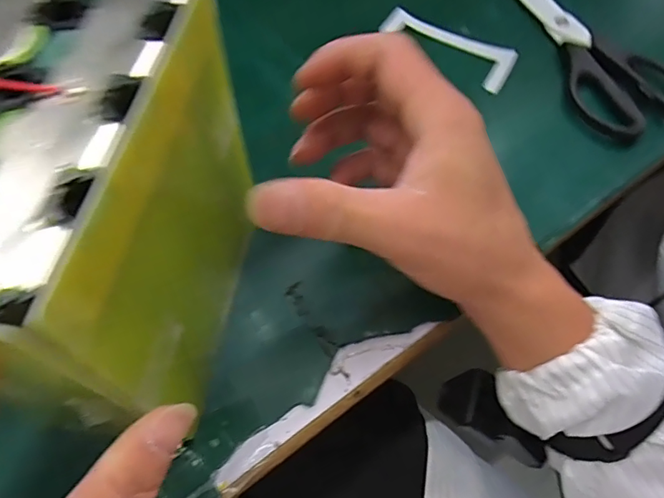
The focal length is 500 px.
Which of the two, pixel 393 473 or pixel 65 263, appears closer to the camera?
pixel 65 263

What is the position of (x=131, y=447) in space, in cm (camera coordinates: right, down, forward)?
(-6.3, 6.3, 15.8)

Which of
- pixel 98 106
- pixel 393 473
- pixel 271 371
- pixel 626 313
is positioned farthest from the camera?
pixel 393 473

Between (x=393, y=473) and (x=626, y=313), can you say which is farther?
(x=393, y=473)

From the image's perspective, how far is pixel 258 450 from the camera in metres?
0.23

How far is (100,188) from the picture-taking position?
13.3 cm

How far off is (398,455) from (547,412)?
6.64 inches

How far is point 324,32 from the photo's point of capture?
1.296 feet

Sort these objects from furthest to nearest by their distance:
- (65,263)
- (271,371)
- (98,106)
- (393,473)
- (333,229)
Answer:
1. (393,473)
2. (271,371)
3. (333,229)
4. (98,106)
5. (65,263)

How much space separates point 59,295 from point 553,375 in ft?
0.63

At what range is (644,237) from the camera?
552 millimetres

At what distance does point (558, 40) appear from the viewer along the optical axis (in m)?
0.38

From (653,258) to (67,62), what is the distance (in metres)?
0.60

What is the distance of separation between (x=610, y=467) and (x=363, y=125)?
0.671 feet

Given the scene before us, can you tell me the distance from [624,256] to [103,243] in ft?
2.06

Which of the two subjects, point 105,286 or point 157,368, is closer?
point 105,286

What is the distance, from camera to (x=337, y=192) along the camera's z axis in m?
0.18

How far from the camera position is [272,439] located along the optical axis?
236 mm

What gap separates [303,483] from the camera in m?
0.37

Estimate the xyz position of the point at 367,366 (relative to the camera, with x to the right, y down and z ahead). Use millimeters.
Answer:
(19, 61, 254)

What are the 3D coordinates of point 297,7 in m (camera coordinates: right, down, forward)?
(-0.027, -0.193, 0.411)

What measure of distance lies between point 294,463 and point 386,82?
29.2cm

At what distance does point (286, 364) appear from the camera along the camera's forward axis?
25.4cm
